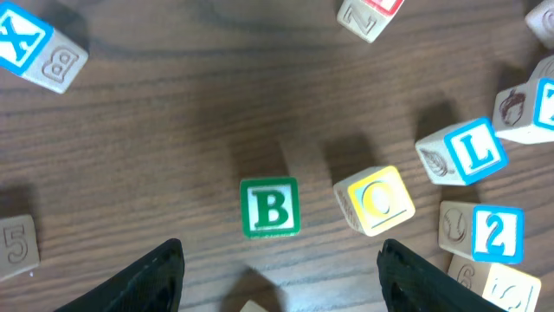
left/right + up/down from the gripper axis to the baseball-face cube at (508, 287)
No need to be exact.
Right: 5 inches / down: 2 inches.

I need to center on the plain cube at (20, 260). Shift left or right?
Left.

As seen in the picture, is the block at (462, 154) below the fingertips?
No.

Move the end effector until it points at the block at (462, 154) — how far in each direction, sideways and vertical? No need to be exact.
Right: 4 inches / up: 0 inches.

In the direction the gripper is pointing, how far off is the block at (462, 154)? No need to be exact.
3 inches.

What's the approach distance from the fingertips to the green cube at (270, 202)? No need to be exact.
2 inches.

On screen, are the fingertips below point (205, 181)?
Yes.

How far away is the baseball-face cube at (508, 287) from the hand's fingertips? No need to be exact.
6 inches.

